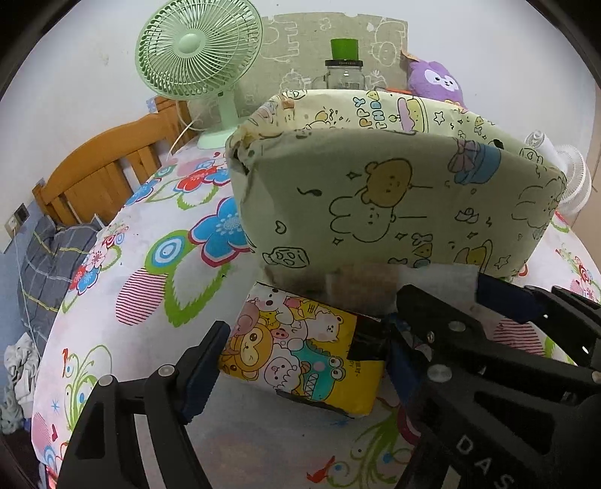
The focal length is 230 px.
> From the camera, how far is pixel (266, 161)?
7.2 centimeters.
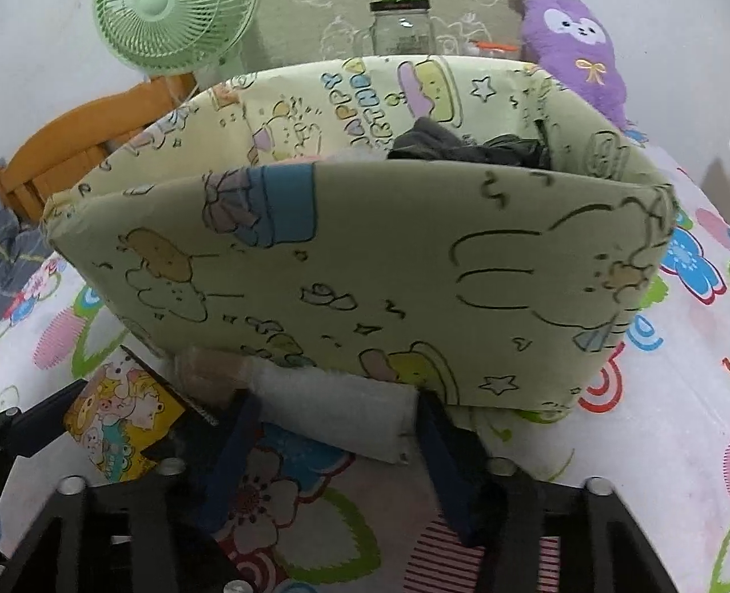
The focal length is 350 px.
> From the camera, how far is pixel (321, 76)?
17.6 centimeters.
